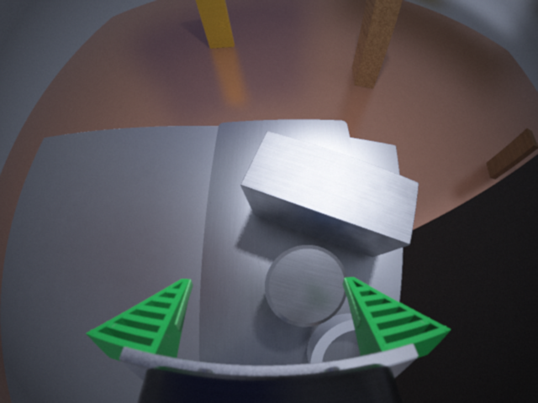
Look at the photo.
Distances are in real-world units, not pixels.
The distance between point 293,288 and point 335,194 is 3.8 inches.
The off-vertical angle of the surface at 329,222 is 0°.
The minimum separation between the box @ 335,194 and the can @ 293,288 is 1.2 inches.
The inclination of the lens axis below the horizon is 70°.
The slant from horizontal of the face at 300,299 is 0°.
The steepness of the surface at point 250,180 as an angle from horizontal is 0°.
